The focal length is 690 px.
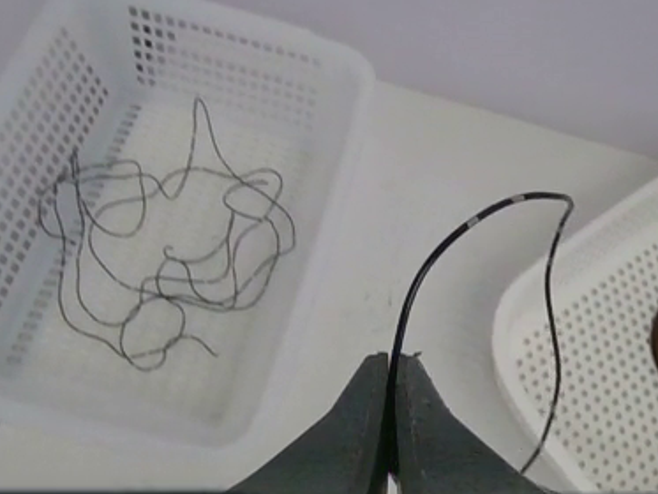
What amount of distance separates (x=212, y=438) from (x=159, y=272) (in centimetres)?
16.6

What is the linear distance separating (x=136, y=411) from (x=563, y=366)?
354 millimetres

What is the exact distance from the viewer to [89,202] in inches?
24.16

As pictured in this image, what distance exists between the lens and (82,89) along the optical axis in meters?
0.62

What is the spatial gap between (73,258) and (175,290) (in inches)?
3.48

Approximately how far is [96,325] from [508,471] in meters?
0.53

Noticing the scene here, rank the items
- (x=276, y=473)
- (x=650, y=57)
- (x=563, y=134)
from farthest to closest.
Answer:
1. (x=563, y=134)
2. (x=650, y=57)
3. (x=276, y=473)

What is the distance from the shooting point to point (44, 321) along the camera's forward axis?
567mm

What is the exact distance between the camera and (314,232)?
20.54 inches

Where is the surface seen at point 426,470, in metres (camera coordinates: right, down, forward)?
(0.011, 0.028, 0.083)

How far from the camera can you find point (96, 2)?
595 mm

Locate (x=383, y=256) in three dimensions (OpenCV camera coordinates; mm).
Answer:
(45, 11, 619)

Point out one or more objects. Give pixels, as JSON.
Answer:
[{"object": "single black cable", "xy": [438, 249]}]

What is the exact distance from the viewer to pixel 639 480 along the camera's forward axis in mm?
540

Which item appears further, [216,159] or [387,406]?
[216,159]

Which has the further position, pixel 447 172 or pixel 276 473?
pixel 447 172

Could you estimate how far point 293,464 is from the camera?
8.6 centimetres

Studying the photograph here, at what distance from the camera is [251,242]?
23.84 inches
